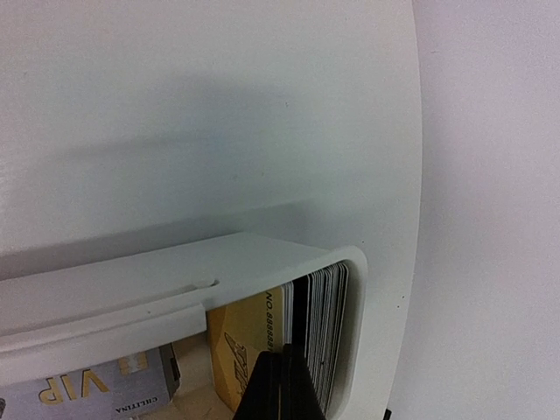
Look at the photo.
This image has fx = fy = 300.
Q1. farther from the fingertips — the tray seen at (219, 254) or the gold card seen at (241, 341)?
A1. The tray.

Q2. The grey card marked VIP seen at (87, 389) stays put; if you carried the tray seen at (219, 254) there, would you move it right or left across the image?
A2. Left.

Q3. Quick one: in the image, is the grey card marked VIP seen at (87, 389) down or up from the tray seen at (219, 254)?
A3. Down.

